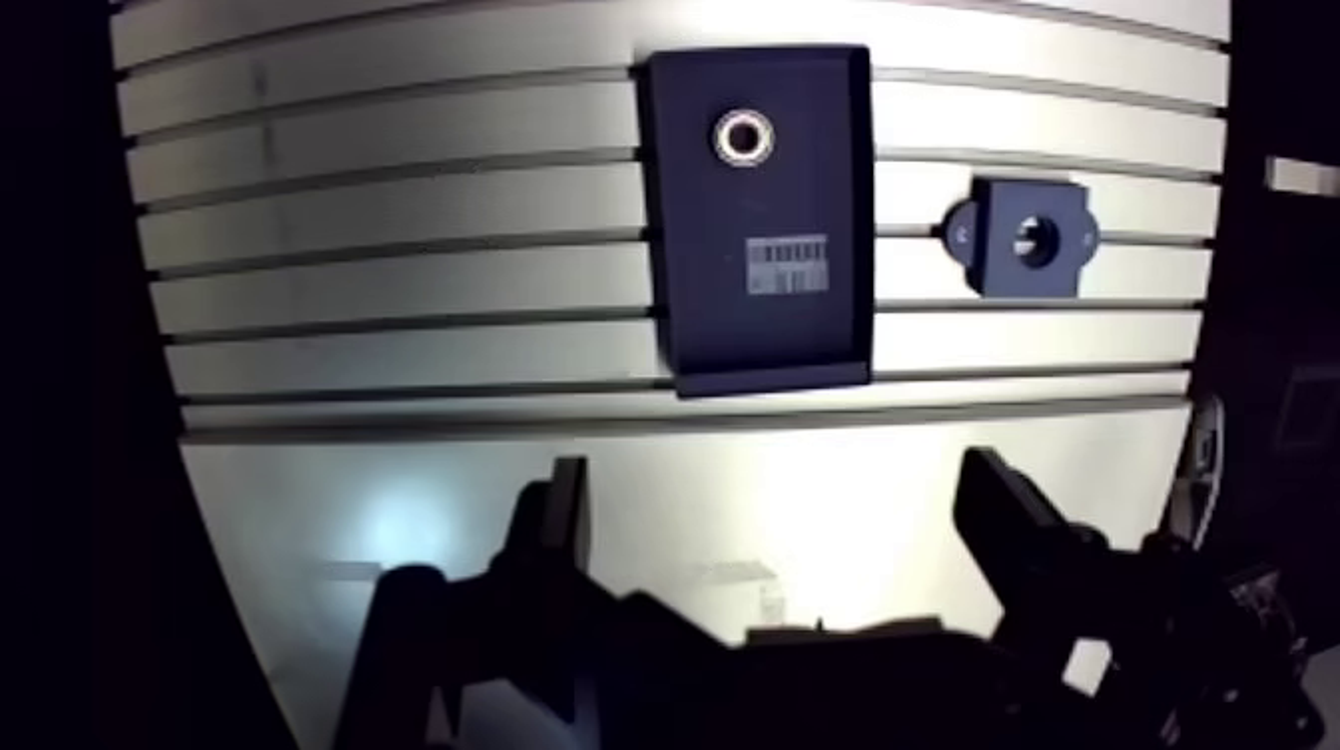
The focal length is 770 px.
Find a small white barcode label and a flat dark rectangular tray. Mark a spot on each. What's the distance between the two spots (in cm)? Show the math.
Small white barcode label: pixel (788, 262), depth: about 46.3 cm
Flat dark rectangular tray: pixel (698, 260), depth: about 46.4 cm
Offset in the image plane: about 5.6 cm
Depth offset = 46.4 - 46.3 = 0.1 cm
Straight-line distance = sqrt(offset in the image plane^2 + depth offset^2) = sqrt(5.6^2 + 0.1^2) = 5.6 cm
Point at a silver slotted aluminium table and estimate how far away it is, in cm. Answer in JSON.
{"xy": [399, 320], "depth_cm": 49.1}
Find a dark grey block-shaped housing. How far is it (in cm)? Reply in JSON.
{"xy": [994, 266], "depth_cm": 44.3}
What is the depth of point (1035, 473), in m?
0.517
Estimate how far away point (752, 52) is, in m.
0.408
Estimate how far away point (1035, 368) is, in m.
0.499
